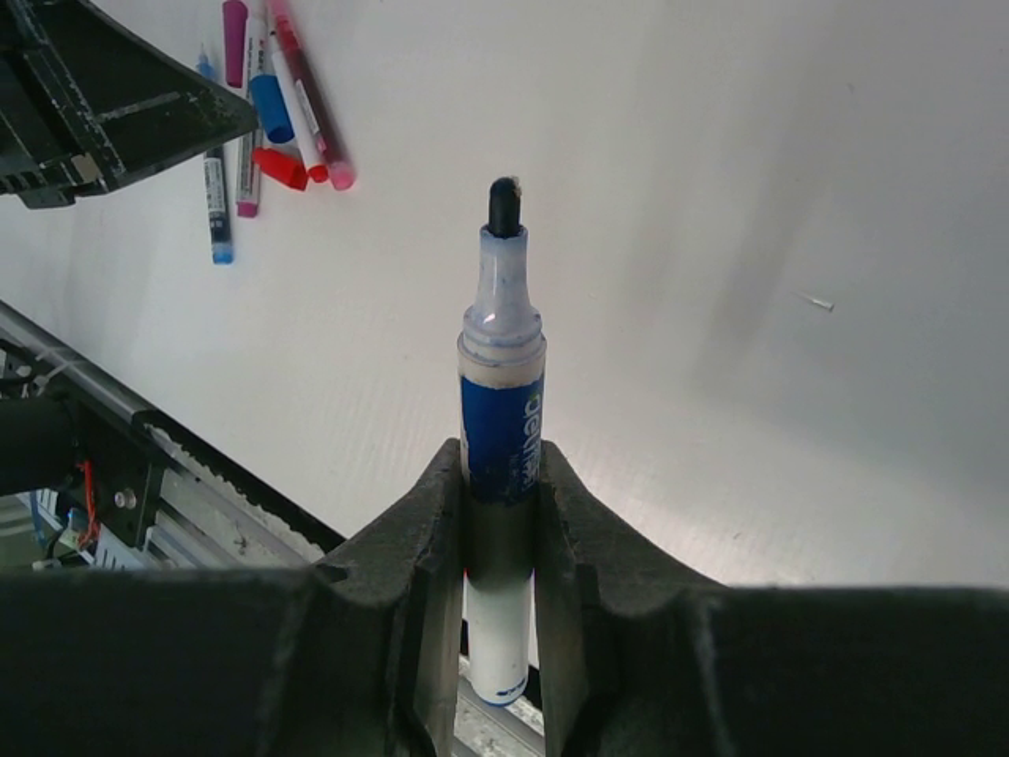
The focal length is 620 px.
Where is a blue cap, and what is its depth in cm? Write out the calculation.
Location: (264, 87)
Opposite edges: (260, 76), (281, 142)
Apparent size = √((281 − 260)² + (142 − 76)²) = 69 px
Actual size ≈ 3.4 cm
Distance from the camera = focal length × actual size / apparent size = 620 × 3.4 / 69 = 30.6 cm
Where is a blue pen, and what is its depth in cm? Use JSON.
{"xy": [223, 251], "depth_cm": 33.9}
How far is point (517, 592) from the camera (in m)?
0.13
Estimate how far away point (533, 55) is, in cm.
24.5
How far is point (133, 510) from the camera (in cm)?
39.0
